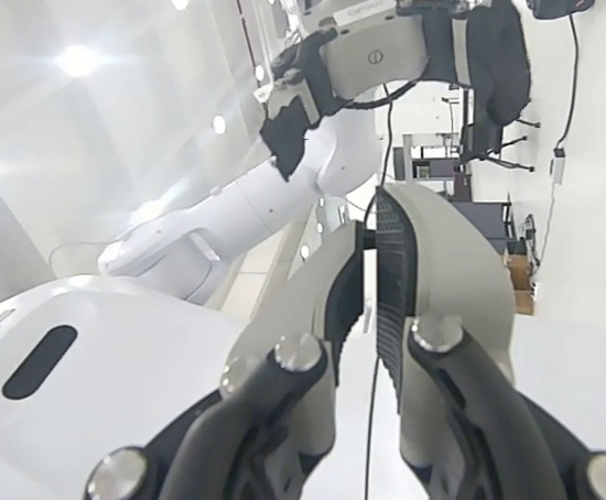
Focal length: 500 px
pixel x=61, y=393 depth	16 in
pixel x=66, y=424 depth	15 in
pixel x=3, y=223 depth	186 in
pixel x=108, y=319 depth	18 in
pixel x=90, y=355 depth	17 in
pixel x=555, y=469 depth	3 in
